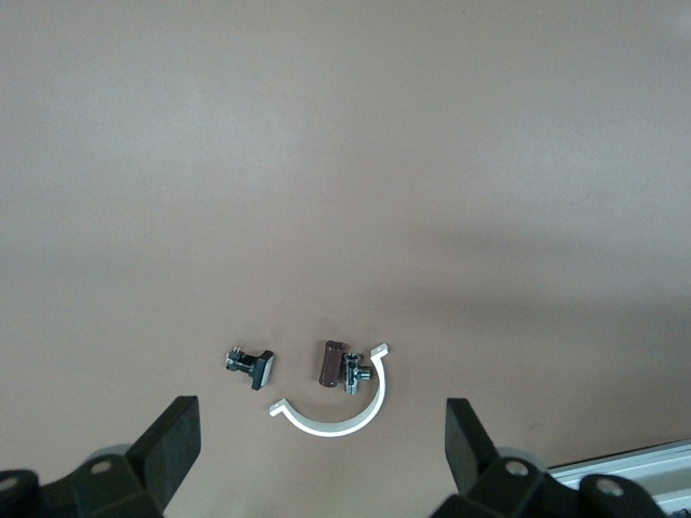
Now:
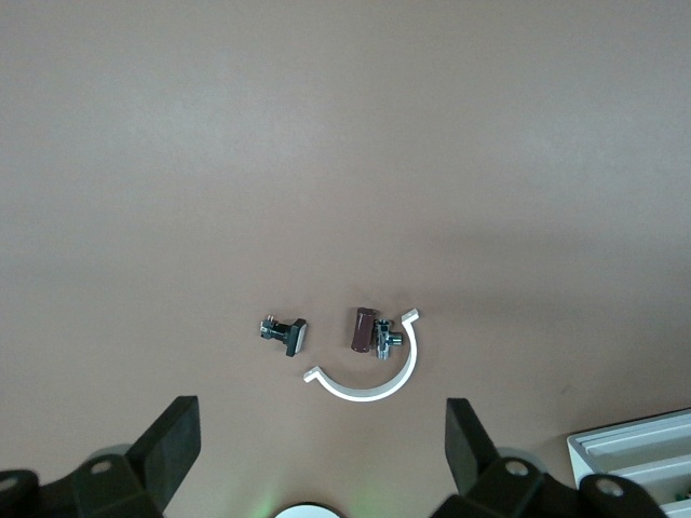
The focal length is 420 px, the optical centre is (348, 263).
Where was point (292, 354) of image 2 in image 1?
[257, 387]
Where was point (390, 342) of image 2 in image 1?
[358, 377]
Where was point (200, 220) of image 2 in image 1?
[165, 248]
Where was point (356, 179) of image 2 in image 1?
[328, 211]
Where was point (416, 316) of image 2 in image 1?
[385, 351]
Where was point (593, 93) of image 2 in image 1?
[564, 134]
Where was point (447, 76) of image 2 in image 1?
[421, 111]
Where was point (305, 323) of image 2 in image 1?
[272, 355]
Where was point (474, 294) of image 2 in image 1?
[444, 329]
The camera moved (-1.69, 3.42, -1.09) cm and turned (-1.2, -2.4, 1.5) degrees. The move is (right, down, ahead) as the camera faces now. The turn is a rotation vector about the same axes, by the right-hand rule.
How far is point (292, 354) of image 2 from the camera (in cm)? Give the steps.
Match in image 1: (257, 387)
Lens distortion: small
Corrected for the turn = (257, 387) rotated by (1.2, 2.4, -1.5) degrees = (279, 379)
Disparity in y = 379 - 354 = 25 px
Pixels from centre = 379 - 263 = 116 px
Depth = (focal length · move down - pixels from centre · move ahead) / disparity = (420 · 3.42 - 116 · (-1.09)) / 25 = (1436.4 - (-126.44)) / 25 = 1562.84 / 25 = 62.5 cm
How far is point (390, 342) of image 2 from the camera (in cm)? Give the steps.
Match in image 1: (358, 377)
Lens distortion: small
Corrected for the turn = (358, 377) rotated by (1.2, 2.4, -1.5) degrees = (378, 367)
Disparity in y = 367 - 342 = 25 px
Pixels from centre = 367 - 263 = 104 px
Depth = (focal length · move down - pixels from centre · move ahead) / disparity = (420 · 3.42 - 104 · (-1.09)) / 25 = (1436.4 - (-113.36)) / 25 = 1549.76 / 25 = 62.0 cm
